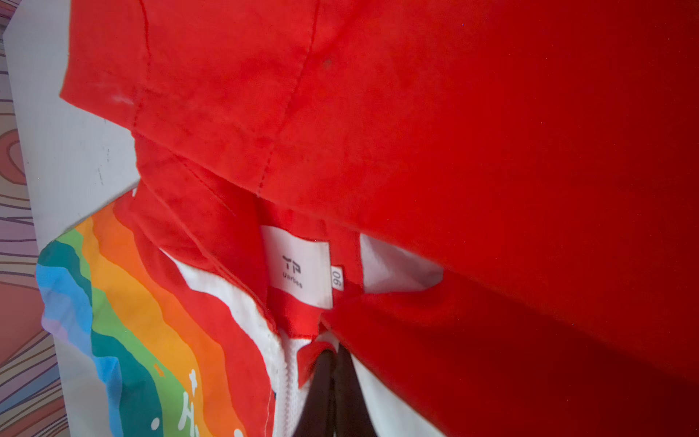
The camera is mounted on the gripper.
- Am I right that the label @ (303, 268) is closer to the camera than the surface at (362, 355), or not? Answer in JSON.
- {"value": false}
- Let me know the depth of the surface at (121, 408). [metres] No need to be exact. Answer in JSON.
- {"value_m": 0.23}
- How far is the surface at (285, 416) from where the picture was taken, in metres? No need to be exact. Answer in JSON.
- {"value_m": 0.13}
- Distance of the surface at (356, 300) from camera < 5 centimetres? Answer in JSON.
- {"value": false}
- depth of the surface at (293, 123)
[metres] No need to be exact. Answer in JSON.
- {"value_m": 0.08}
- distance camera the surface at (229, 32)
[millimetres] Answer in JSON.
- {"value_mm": 81}
